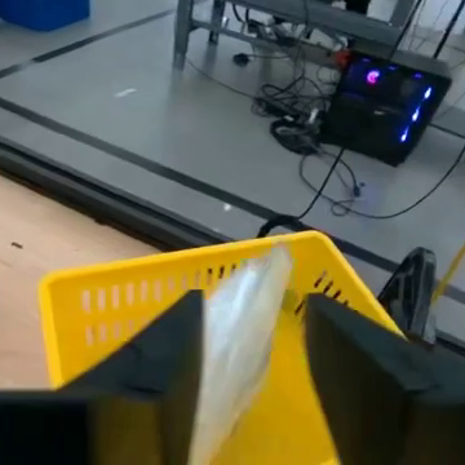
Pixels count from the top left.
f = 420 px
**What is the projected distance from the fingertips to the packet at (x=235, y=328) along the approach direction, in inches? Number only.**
0.4

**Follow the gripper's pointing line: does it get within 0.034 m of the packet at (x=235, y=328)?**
Yes

